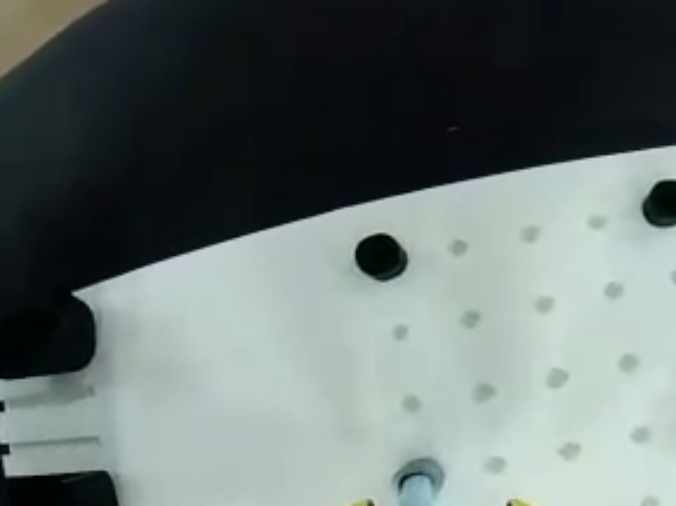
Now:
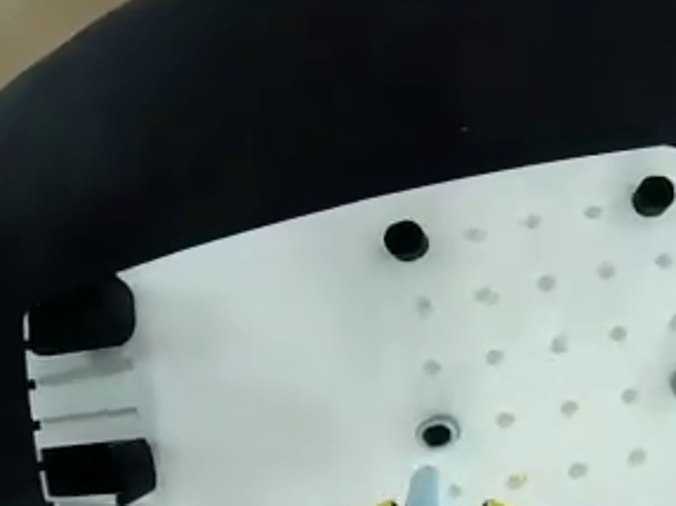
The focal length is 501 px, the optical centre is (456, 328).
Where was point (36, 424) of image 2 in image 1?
[5, 448]
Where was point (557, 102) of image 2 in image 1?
[556, 98]
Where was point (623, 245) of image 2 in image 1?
[632, 260]
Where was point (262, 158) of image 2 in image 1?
[230, 165]
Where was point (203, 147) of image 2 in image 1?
[171, 154]
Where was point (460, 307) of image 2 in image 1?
[443, 333]
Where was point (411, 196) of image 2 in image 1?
[392, 204]
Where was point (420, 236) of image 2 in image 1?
[397, 252]
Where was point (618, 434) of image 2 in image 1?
[626, 478]
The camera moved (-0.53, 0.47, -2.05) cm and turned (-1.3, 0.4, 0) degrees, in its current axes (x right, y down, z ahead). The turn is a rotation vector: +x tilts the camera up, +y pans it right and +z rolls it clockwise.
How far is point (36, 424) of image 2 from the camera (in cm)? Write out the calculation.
Match in image 1: (5, 448)
Lens distortion: too large to triangulate
Depth ≈ 17.5 cm
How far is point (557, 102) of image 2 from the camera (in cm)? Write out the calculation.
Match in image 1: (556, 98)
Lens distortion: too large to triangulate
Depth ≈ 16.1 cm
